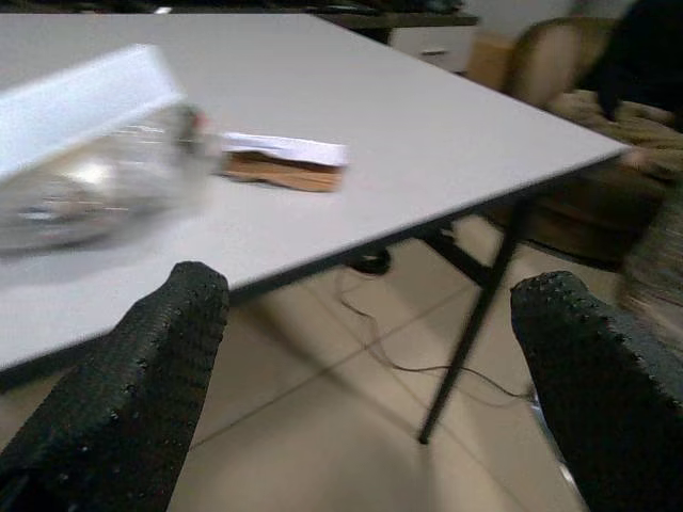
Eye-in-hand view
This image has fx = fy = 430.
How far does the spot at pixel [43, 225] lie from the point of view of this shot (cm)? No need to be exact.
I'd say 22 cm.
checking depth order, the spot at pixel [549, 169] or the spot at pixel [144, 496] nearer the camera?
The spot at pixel [144, 496] is closer to the camera.
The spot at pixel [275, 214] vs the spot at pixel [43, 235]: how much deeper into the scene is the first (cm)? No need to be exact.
The spot at pixel [275, 214] sits 7 cm further back.
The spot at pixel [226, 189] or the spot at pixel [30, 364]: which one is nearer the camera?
That would be the spot at pixel [30, 364].
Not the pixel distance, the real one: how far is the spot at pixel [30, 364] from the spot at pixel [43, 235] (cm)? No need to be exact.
That's roughly 7 cm.
